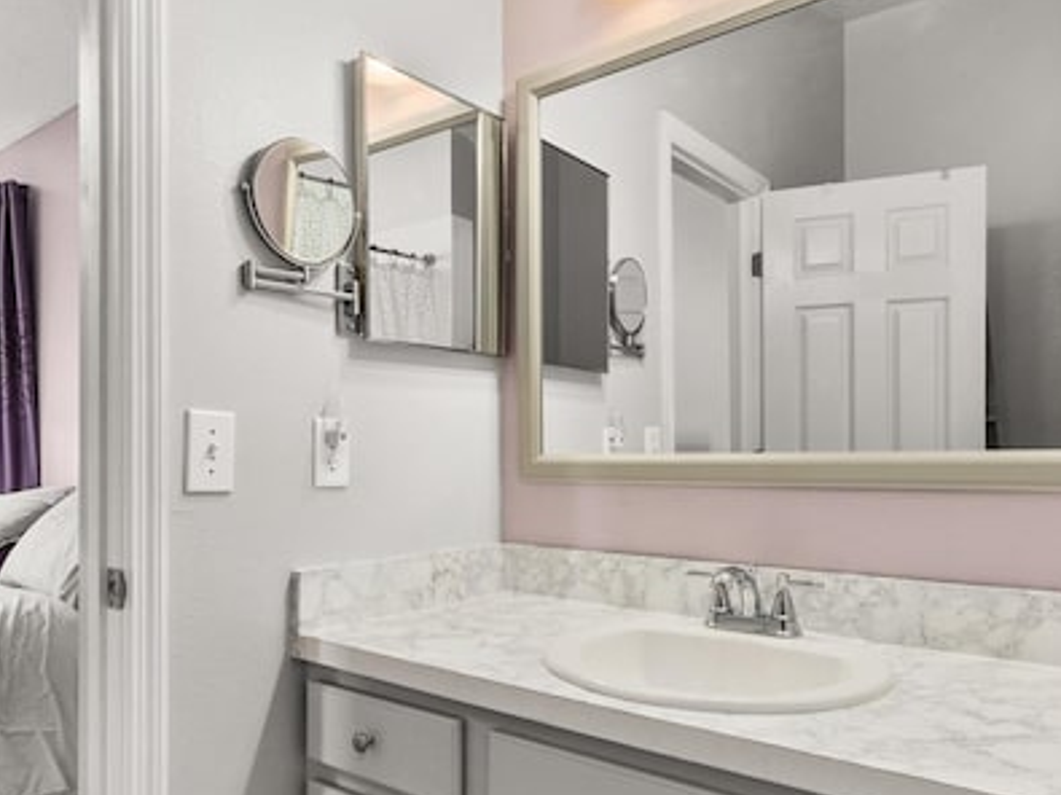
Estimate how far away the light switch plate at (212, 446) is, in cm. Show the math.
Edges: (210, 409), (208, 495)
Actual size ~ 12.1 cm
Size in the image = sqrt((210 - 208)**2 + (495 - 409)**2) = 86 px
Focal length ~ 870 px
Depth = focal length * actual size / size in the image = 870 * 12.1 / 86 = 122.4 cm
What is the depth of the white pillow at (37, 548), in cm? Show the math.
Edges: (72, 489), (72, 602)
Actual size ~ 31.6 cm
Size in the image = 602 - 489 = 113 px
Depth = focal length * actual size / size in the image = 870 * 31.6 / 113 = 243.3 cm
